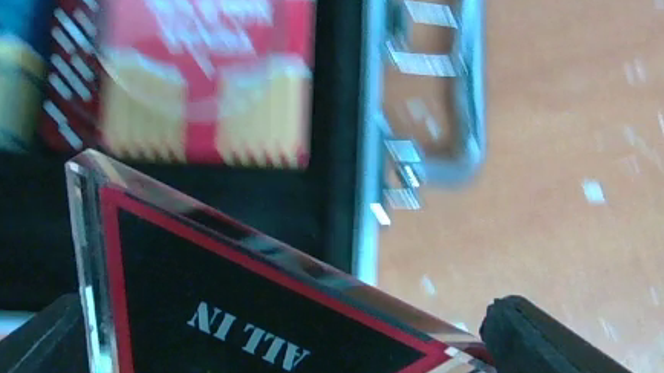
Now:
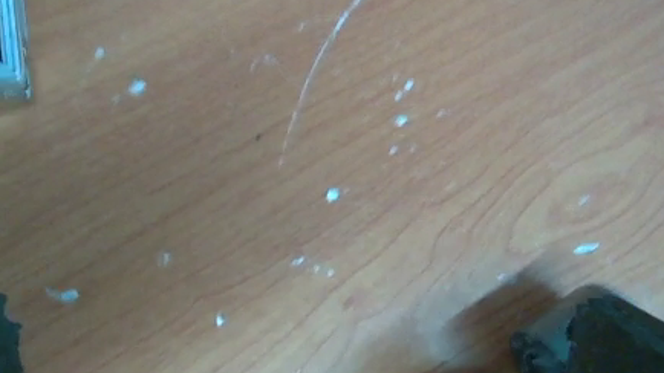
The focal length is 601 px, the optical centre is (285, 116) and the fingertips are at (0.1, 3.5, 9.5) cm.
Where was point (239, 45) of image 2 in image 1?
[576, 304]
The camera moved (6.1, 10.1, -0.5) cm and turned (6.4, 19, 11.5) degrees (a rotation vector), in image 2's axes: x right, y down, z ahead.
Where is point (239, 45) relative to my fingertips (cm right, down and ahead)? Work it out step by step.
Same point in image 1: (576, 304)
Lens distortion: small
With the camera's turn undone = (576, 304) rotated by (-6.4, -19, -11.5) degrees = (399, 317)
Disparity in y = 317 − 45 = 272 px
Pixels from centre = 317 − 116 = 201 px
Depth = (focal length × move down − pixels from centre × move ahead) / disparity = (601 × 10.1 − 201 × (-0.5)) / 272 = (6070.1 − (-100.5)) / 272 = 6170.6 / 272 = 22.7 cm
Right of the camera = (x − centre x) × depth / focal length = (239 − 285) × 22.7 / 601 = -1.7 cm
Down from the camera = (y − centre y) × depth / focal length = (45 − 116) × 22.7 / 601 = -2.7 cm
From the fingertips = (right, down, depth) − fingertips = (-1.7, -2.7, 22.7) − (0.1, 3.5, 9.5) = (-1.8, -6.2, 13.2) cm
Is that point where the fingertips would close? no
